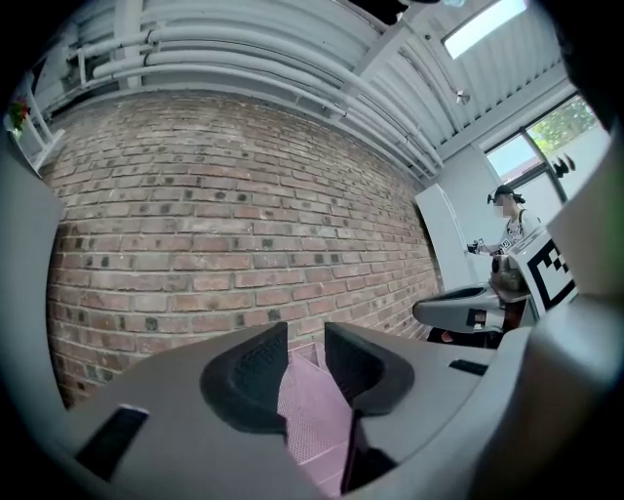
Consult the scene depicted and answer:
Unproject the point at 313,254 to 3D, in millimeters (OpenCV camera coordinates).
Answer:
(8, 14, 565)

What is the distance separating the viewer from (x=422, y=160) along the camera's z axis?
1.47 meters

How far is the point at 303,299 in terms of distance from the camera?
49.3 cm

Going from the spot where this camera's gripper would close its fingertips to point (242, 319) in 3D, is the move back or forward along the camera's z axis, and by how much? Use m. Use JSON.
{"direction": "forward", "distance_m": 0.272}

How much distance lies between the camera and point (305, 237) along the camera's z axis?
22.49 inches

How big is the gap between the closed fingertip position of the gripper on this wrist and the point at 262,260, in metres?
0.39

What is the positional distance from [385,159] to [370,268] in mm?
1411

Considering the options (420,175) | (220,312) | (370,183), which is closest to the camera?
(220,312)

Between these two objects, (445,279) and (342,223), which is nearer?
(342,223)

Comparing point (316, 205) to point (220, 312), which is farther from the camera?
point (316, 205)

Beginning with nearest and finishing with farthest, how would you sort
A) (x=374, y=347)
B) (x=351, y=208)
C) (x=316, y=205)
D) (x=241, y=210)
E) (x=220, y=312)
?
(x=374, y=347) → (x=220, y=312) → (x=241, y=210) → (x=316, y=205) → (x=351, y=208)

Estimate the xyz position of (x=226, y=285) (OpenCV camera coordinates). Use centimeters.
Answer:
(-24.7, 10.2, 39.0)

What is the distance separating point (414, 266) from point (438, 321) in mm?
1038

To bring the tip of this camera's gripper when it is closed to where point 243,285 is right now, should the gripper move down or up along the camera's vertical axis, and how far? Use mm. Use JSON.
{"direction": "down", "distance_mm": 51}

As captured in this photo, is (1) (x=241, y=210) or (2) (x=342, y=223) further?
(2) (x=342, y=223)

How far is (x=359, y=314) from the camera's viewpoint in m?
0.58

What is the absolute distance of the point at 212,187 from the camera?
17.50 inches

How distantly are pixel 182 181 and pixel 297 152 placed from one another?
1.872 feet

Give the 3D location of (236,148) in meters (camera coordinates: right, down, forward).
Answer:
(-0.333, -0.454, 0.537)

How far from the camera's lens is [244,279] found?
1.376ft

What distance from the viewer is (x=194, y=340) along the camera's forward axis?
0.30 meters

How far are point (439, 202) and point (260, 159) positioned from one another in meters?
1.48

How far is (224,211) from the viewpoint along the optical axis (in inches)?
17.61

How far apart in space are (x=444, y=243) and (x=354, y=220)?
3.324 feet

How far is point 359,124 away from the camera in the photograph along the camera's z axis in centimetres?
105.0

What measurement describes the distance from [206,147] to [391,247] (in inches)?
43.32

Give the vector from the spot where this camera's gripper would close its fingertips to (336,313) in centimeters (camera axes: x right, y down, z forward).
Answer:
(8.9, 18.9, 42.4)
